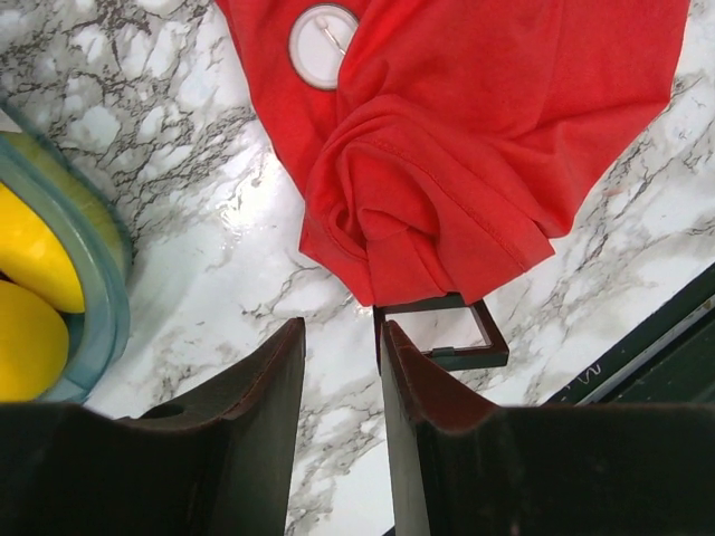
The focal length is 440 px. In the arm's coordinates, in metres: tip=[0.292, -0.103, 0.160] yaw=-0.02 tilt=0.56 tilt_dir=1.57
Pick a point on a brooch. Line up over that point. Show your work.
Brooch: pixel (323, 46)
Spot straight below the gripper: (351, 251)
Error right in the image ≈ -0.015 m
Error up in the image ≈ 0.107 m
Image right, in the arm's axes = (cos(yaw), sin(yaw)) = (cos(-0.02), sin(-0.02)) = (1.000, -0.020)
Image up, in the arm's axes = (-sin(yaw), cos(yaw)) = (0.020, 1.000)
Move = error right · image right + error up · image up = -0.015 · (1.000, -0.020) + 0.107 · (0.020, 1.000) = (-0.013, 0.107) m
Target = tip + move = (0.292, -0.103) + (-0.013, 0.107) = (0.279, 0.004) m
Distance to move = √((-0.013)² + 0.107²) = 0.108 m
Lined up already (within 0.02 m)? 0.108 ≥ 0.02, so no
